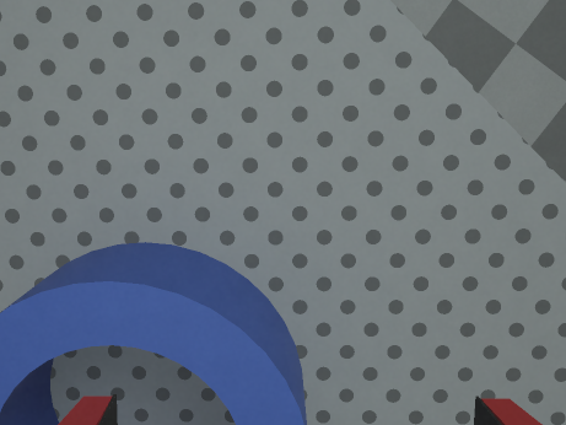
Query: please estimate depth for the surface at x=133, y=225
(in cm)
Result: approx. 21.3 cm
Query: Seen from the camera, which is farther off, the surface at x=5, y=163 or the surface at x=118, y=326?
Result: the surface at x=5, y=163
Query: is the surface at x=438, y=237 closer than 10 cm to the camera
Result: no
